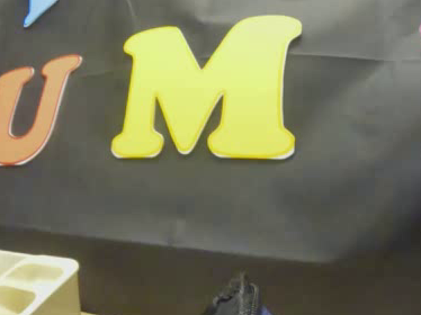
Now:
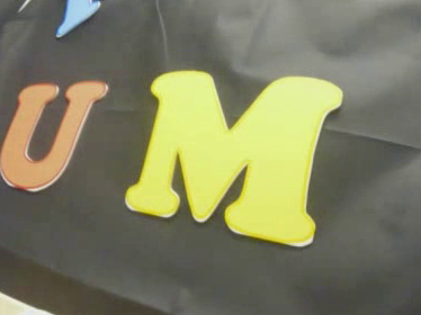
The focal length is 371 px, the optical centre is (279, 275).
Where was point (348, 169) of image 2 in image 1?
[316, 86]
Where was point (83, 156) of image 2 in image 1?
[66, 121]
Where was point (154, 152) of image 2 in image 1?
[134, 101]
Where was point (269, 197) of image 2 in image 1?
[247, 119]
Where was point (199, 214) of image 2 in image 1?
[184, 147]
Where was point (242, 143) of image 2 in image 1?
[215, 77]
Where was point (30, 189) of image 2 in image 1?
[18, 163]
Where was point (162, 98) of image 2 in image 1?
[135, 54]
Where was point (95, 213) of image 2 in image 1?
[82, 169]
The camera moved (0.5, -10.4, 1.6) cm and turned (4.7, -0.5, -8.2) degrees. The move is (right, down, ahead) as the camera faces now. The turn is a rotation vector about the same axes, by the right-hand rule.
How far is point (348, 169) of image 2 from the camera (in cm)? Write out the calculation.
Same point in image 1: (316, 86)
Lens distortion: too large to triangulate
Estimated depth ≈ 51.8 cm
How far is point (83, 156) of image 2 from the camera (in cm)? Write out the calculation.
Same point in image 1: (66, 121)
Lens distortion: too large to triangulate
Estimated depth ≈ 61.9 cm
